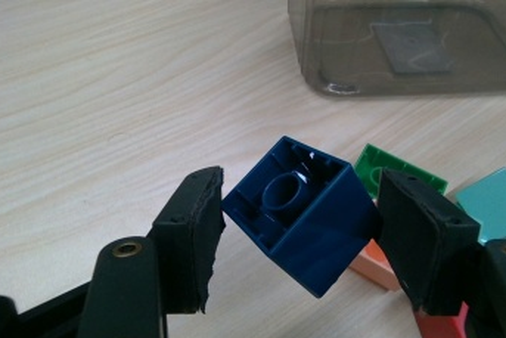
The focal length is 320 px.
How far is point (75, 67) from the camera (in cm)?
24.3
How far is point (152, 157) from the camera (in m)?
0.20
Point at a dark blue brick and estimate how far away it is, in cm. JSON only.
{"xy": [303, 214], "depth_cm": 8.5}
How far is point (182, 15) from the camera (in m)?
0.28
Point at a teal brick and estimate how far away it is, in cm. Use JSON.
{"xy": [503, 202], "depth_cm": 16.7}
